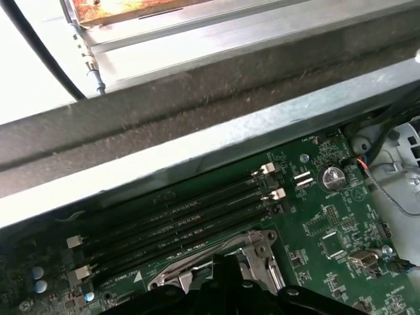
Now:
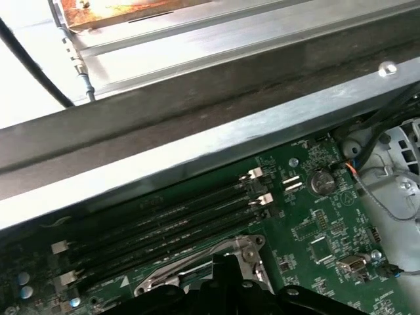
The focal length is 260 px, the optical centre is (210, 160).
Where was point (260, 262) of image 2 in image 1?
[273, 257]
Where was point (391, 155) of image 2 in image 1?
[400, 152]
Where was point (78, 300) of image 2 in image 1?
[92, 294]
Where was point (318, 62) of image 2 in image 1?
[357, 48]
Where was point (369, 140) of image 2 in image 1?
[379, 136]
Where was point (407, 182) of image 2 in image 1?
[416, 178]
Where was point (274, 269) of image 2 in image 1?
[286, 264]
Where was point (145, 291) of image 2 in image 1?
[158, 285]
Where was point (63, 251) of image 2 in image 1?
[78, 245]
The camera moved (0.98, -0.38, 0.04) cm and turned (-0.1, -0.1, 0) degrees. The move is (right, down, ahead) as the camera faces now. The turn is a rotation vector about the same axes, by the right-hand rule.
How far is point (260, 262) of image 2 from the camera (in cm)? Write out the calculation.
Match in image 1: (273, 257)
Lens distortion: small
Without the rotation = (273, 257) rotated by (0.1, 0.1, 0) degrees = (273, 257)
Parallax in x = 273 - 260 = 13 px
Pixels from centre = 273 - 210 = 63 px
Depth = (focal length · move right - pixels from centre · move ahead) / parallax = (260 · 0.98 - 63 · 0.04) / 13 = (254.8 - 2.52) / 13 = 252.28 / 13 = 19.4 cm
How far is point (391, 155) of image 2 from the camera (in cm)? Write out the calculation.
Match in image 1: (400, 152)
Lens distortion: small
Without the rotation = (400, 152) rotated by (0.1, 0.1, 0) degrees = (401, 152)
Parallax in x = 401 - 391 = 10 px
Pixels from centre = 401 - 210 = 191 px
Depth = (focal length · move right - pixels from centre · move ahead) / parallax = (260 · 0.98 - 191 · 0.04) / 10 = (254.8 - 7.64) / 10 = 247.16 / 10 = 24.7 cm
